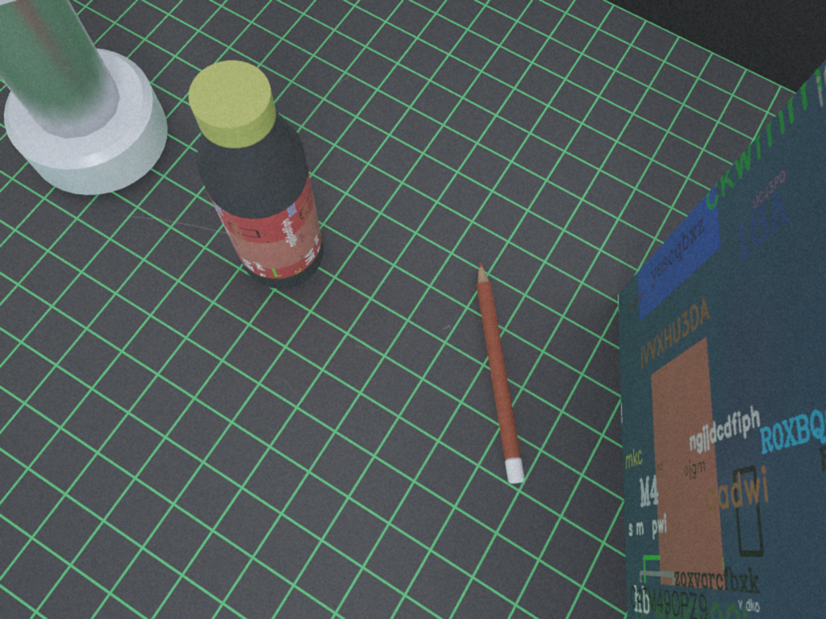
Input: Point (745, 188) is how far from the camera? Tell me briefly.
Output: Approximately 24.4 cm.
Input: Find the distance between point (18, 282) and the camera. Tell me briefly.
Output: 37.2 cm.
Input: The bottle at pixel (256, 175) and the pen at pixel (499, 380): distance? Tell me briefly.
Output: Best guess: 16.2 cm.
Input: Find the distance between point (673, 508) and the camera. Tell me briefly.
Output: Close to 28.2 cm.
